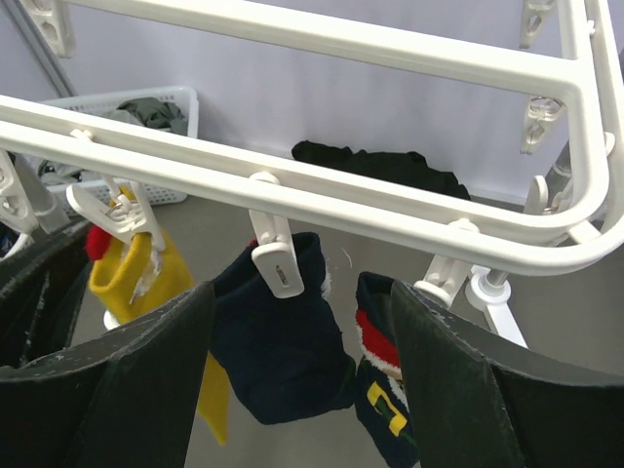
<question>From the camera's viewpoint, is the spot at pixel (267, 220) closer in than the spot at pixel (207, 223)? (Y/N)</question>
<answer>Y</answer>
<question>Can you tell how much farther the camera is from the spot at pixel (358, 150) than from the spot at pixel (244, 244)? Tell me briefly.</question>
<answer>About 10.5 centimetres further away.</answer>
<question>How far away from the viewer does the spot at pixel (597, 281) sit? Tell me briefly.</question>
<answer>The depth is 57.8 centimetres.</answer>
